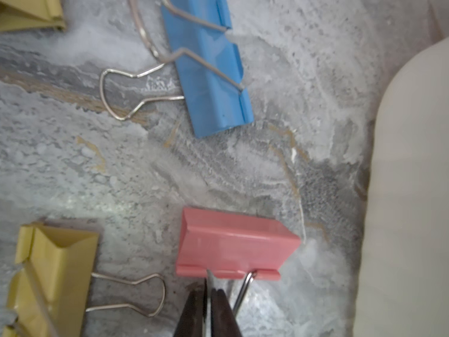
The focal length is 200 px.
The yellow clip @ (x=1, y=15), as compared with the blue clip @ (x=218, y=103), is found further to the left in the image.
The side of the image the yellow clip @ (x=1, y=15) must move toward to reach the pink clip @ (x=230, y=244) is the right.
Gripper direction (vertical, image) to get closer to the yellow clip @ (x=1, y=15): up.
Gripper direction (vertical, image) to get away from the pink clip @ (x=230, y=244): down.
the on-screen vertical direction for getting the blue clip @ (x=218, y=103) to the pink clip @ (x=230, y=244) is down
